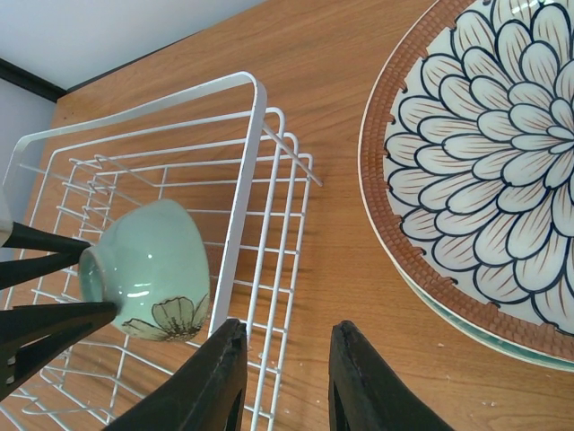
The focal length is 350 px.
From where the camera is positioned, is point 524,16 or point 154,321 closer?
point 524,16

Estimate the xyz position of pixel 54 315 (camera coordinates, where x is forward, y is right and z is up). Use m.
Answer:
(0.198, -0.132, -0.058)

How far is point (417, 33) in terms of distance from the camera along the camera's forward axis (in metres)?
0.204

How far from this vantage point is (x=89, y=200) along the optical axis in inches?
20.49

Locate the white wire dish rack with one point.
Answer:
(247, 171)

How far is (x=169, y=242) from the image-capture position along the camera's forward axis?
0.825ft

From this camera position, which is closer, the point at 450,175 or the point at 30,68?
the point at 450,175

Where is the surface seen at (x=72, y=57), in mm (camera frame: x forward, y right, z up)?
(618, -382, 277)

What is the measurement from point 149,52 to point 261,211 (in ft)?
1.328

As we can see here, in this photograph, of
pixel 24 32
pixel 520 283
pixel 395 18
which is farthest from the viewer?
pixel 24 32

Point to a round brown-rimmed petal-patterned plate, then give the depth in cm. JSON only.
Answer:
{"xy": [502, 153], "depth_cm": 18.8}

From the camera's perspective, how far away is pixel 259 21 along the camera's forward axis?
0.407m

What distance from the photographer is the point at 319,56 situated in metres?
0.339

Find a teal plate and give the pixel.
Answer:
[484,335]

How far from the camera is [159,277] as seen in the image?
241mm

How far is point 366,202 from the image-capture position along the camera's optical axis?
196 mm

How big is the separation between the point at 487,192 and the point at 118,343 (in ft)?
1.327

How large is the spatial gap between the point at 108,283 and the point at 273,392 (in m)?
0.148

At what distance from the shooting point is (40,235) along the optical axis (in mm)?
234

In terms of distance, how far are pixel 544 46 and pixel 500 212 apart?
0.094 metres
